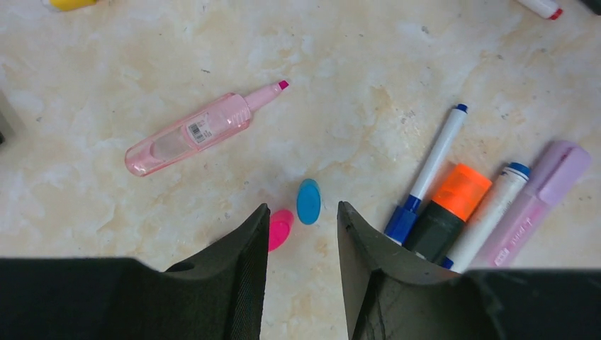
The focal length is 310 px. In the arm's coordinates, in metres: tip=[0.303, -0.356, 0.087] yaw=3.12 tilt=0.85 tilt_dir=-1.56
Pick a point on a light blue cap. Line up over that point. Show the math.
Light blue cap: pixel (310, 197)
Spot straight below the gripper: (307, 199)
Offset right in the picture ≈ 0.002 m
Offset up in the picture ≈ 0.000 m
Picture right, in the arm's axes = (cos(yaw), sin(yaw)) = (cos(3.12), sin(3.12)) = (-1.000, 0.022)
Picture up, in the arm's axes = (-sin(yaw), cos(yaw)) = (-0.022, -1.000)
Move = offset right × picture right + offset up × picture up = 0.002 × (-1.000, 0.022) + 0.000 × (-0.022, -1.000) = (-0.002, 0.000) m
Goal = tip + move = (0.303, -0.356) + (-0.002, 0.000) = (0.301, -0.356) m
Distance to move = √((-0.002)² + 0.000²) = 0.002 m
Lined up before the move (within 0.02 m)? 0.002 < 0.02, so yes
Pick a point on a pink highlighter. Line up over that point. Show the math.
Pink highlighter: pixel (222, 118)
Spot straight below the gripper: (307, 199)
Offset right in the picture ≈ -0.058 m
Offset up in the picture ≈ 0.052 m
Picture right, in the arm's axes = (cos(yaw), sin(yaw)) = (cos(3.12), sin(3.12)) = (-1.000, 0.022)
Picture up, in the arm's axes = (-sin(yaw), cos(yaw)) = (-0.022, -1.000)
Move = offset right × picture right + offset up × picture up = -0.058 × (-1.000, 0.022) + 0.052 × (-0.022, -1.000) = (0.057, -0.053) m
Goal = tip + move = (0.303, -0.356) + (0.057, -0.053) = (0.360, -0.409) m
Distance to move = √(0.057² + (-0.053)²) = 0.078 m
Lined up before the move (within 0.02 m)? 0.078 ≥ 0.02, so no
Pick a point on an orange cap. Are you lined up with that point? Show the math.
Orange cap: pixel (460, 194)
Spot straight below the gripper: (307, 199)
Offset right in the picture ≈ 0.102 m
Offset up in the picture ≈ 0.002 m
Picture right, in the arm's axes = (cos(yaw), sin(yaw)) = (cos(3.12), sin(3.12)) = (-1.000, 0.022)
Picture up, in the arm's axes = (-sin(yaw), cos(yaw)) = (-0.022, -1.000)
Move = offset right × picture right + offset up × picture up = 0.102 × (-1.000, 0.022) + 0.002 × (-0.022, -1.000) = (-0.102, 0.000) m
Goal = tip + move = (0.303, -0.356) + (-0.102, 0.000) = (0.201, -0.356) m
Distance to move = √((-0.102)² + 0.000²) = 0.102 m
Lined up (within 0.02 m)? 0.102 ≥ 0.02, so no
